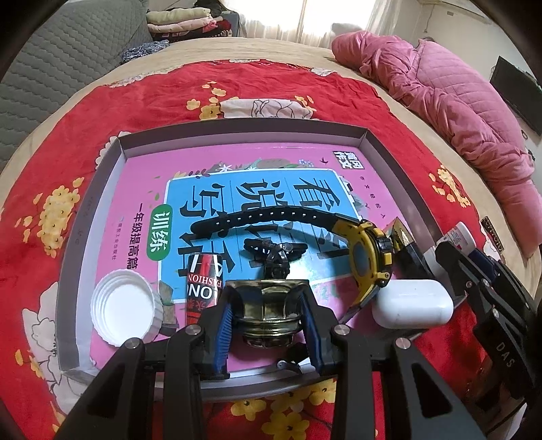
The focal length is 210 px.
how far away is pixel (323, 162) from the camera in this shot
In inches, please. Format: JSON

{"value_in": 8.3}

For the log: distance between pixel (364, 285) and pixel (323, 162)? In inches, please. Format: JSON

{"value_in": 5.7}

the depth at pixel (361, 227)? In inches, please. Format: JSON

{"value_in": 4.9}

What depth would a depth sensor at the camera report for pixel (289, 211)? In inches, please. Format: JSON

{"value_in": 5.6}

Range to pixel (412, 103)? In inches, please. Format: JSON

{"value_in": 18.5}

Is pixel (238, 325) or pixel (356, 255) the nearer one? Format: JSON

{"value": "pixel (238, 325)"}

